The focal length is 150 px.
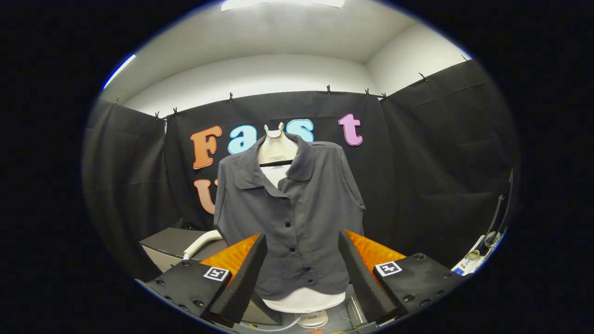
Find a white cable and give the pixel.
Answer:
[274,330]

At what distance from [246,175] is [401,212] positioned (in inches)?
49.19

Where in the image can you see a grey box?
[169, 246]

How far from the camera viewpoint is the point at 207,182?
3.305 ft

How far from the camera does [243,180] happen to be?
40.9cm

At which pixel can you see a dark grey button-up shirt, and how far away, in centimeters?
[297, 209], 40.1 centimeters

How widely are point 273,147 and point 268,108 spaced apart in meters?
0.805

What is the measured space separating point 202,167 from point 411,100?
1.825m

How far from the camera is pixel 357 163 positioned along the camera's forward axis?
109.1cm

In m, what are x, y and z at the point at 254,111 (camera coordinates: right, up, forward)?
(-0.374, 0.533, 1.059)

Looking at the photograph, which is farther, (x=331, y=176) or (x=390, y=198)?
(x=390, y=198)

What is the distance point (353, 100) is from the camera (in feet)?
3.763

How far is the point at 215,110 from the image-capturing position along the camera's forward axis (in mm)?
1005

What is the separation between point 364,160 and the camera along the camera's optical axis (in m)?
1.098

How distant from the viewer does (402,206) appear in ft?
3.324

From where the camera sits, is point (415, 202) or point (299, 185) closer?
point (299, 185)

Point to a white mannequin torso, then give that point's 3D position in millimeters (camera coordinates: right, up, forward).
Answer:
[277, 147], at (-73, 78, 448)

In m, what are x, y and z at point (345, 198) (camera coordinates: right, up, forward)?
(0.132, -0.098, 0.420)

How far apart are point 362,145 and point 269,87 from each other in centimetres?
99.3

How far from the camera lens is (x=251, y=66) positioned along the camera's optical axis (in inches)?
43.79

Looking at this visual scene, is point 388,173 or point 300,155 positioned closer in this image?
point 300,155
